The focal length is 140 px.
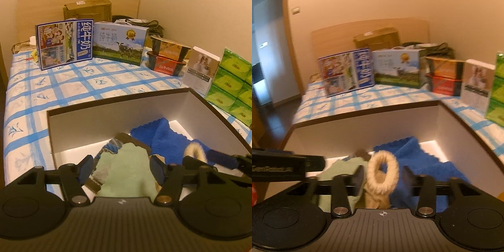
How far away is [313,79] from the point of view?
1.225 metres

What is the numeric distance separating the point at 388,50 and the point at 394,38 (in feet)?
2.263

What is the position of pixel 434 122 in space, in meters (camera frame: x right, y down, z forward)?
(0.136, -0.011, 0.332)

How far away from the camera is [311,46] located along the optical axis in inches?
49.33

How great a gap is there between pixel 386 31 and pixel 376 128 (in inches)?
50.04

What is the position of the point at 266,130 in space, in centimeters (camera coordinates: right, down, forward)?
(-172.9, 3.9, 175.7)

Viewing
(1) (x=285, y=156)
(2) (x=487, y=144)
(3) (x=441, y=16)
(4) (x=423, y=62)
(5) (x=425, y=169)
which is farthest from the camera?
(3) (x=441, y=16)

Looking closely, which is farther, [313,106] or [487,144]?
[313,106]

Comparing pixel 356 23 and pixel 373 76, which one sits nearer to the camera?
pixel 373 76

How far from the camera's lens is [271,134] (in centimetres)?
161.9

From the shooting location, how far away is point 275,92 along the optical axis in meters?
2.309

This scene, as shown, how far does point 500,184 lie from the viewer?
0.444 feet

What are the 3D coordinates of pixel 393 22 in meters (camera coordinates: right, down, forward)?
(0.158, -1.150, 1.289)

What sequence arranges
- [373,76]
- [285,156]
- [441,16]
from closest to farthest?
1. [285,156]
2. [373,76]
3. [441,16]

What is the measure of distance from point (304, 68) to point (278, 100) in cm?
163.3

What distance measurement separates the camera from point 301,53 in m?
1.267

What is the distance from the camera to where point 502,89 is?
337 mm

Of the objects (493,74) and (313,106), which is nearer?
(493,74)

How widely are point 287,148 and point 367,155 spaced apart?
0.174 m

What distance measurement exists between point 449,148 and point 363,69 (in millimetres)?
628

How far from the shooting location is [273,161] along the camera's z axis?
77mm

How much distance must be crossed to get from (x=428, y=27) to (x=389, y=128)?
171.1 cm

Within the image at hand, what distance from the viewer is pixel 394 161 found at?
0.480ft
